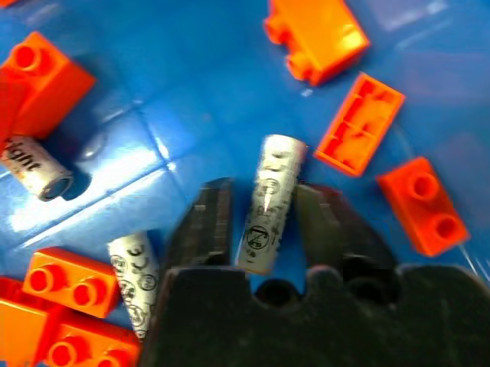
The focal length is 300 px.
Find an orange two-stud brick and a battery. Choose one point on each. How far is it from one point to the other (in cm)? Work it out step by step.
Orange two-stud brick: pixel (416, 194), depth ≈ 10.2 cm
Battery: pixel (283, 152), depth ≈ 10.5 cm
Gap in the image plane ≈ 4.7 cm
Depth gap = 10.5 − 10.2 = 0.3 cm
Straight-line distance = √(gap in the image plane² + depth gap²) = √(4.7² + 0.3²) = 4.7 cm
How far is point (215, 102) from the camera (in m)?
0.119
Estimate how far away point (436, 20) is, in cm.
11.2
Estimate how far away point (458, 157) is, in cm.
10.9
